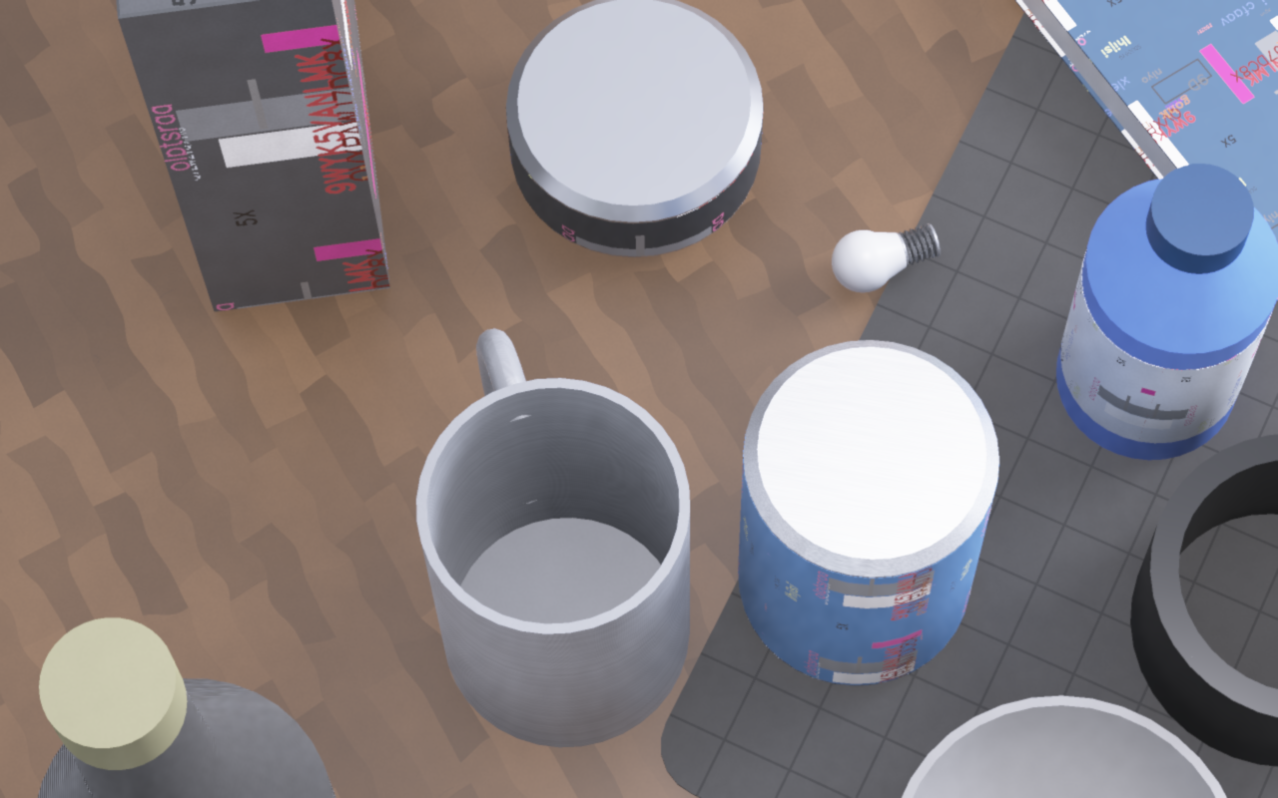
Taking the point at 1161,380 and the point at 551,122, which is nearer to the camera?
the point at 1161,380

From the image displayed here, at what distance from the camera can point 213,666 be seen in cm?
102.1

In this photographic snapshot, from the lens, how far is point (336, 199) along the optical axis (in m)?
1.005

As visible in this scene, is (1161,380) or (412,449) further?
(412,449)

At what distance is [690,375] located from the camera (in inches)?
41.64

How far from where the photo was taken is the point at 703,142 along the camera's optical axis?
41.41 inches

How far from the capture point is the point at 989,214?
3.536ft

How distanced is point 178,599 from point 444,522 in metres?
0.113

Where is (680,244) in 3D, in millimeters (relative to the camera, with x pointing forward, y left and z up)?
(1067, -14, 51)

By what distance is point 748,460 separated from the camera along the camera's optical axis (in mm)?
929

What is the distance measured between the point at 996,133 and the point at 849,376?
0.185 m

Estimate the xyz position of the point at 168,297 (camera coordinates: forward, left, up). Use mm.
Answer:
(1071, 157, 34)

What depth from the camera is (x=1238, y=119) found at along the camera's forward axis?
106.9cm

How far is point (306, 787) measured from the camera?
0.800 metres

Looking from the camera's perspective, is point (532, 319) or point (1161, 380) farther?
point (532, 319)

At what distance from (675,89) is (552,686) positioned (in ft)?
0.721

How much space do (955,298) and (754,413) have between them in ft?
0.503
